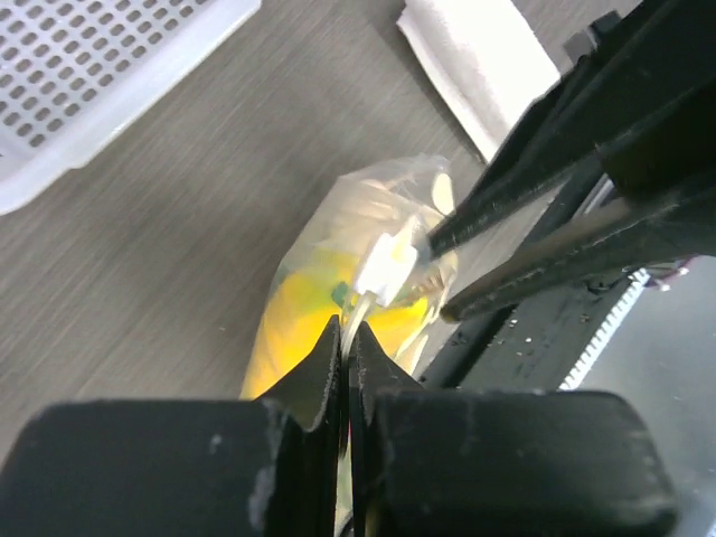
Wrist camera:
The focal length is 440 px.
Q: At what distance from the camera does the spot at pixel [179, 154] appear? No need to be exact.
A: 34 centimeters
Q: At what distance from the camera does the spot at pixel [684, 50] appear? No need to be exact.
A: 9 centimeters
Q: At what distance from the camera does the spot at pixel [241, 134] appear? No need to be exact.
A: 35 centimeters
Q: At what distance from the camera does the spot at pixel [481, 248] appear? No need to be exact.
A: 44 centimeters
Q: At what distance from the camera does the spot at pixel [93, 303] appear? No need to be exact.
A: 32 centimeters
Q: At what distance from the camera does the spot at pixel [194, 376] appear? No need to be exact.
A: 35 centimeters
